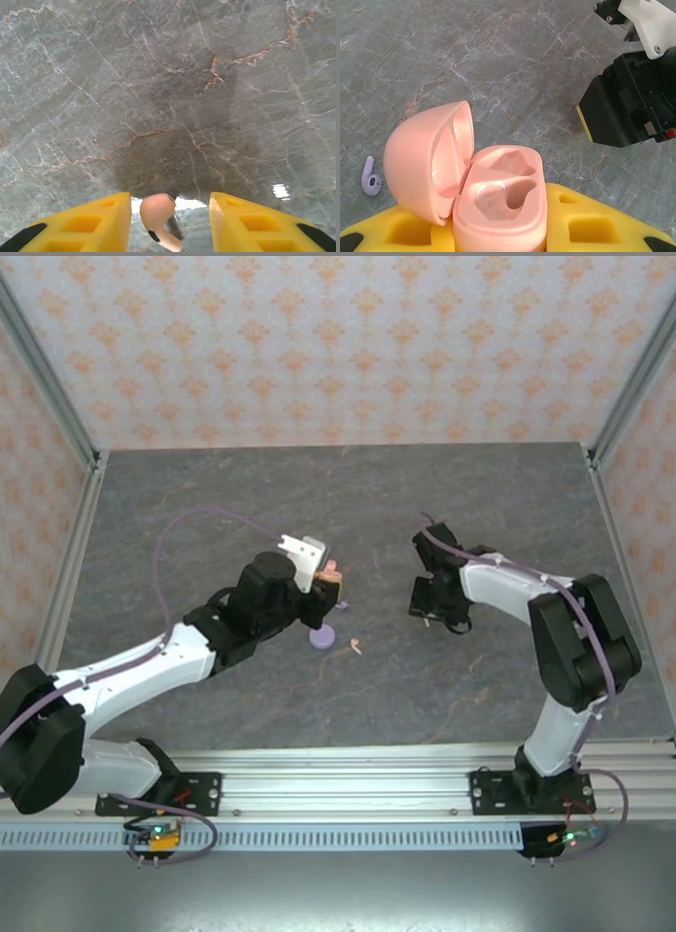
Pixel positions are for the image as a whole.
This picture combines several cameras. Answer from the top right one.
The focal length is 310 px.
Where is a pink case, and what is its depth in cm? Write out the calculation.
Position in the image: (500, 204)
Edges: (389, 188), (545, 188)
Apparent size = 545 - 389 = 156 px
True size: about 3.5 cm
Depth = focal length * true size / apparent size = 310 * 3.5 / 156 = 7.0 cm
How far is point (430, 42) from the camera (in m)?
0.336
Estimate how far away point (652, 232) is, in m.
0.061
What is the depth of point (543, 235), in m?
0.061
